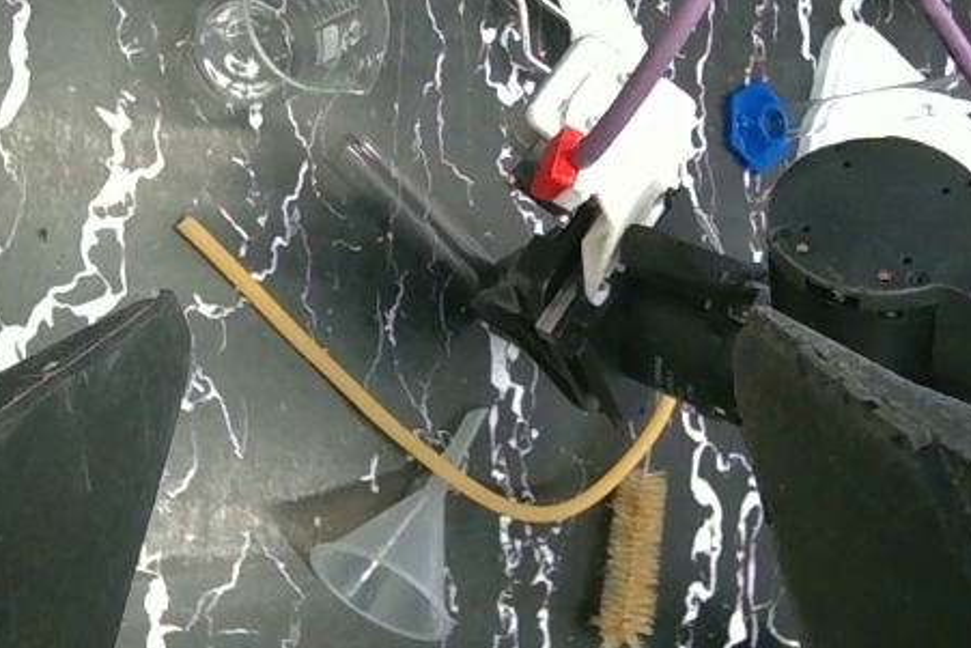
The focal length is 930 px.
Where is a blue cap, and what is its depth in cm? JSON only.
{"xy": [754, 104], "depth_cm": 56.5}
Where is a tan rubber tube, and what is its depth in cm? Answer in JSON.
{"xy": [539, 513], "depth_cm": 43.6}
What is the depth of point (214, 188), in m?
0.38
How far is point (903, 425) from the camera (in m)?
0.09
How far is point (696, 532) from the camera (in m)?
0.53
